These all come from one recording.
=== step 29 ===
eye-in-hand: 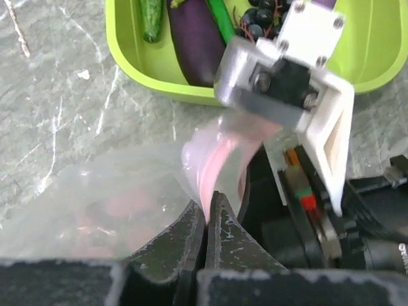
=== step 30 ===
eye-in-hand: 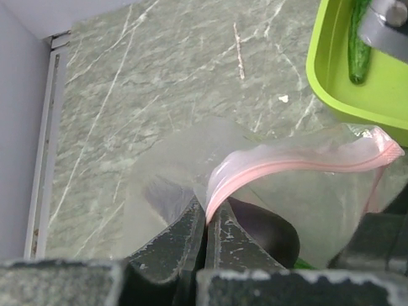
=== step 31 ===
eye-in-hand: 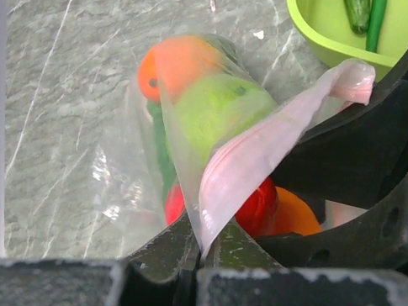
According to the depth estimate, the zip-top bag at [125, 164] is 40.2 cm from the camera.
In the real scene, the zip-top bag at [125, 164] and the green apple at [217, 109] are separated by 19.1 cm, point to point.
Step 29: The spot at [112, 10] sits 32.8 cm from the camera.
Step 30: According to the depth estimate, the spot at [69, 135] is 52.9 cm from the camera.
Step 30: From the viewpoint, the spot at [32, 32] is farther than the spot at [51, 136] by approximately 9.6 cm.
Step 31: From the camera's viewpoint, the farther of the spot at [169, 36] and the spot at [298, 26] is the spot at [169, 36].
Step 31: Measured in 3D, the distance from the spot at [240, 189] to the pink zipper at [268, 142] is 2.1 cm.
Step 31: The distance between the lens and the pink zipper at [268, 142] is 12.6 cm.
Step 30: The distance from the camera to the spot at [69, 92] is 57.0 cm.
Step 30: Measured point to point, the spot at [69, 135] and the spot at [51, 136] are 5.3 cm apart.
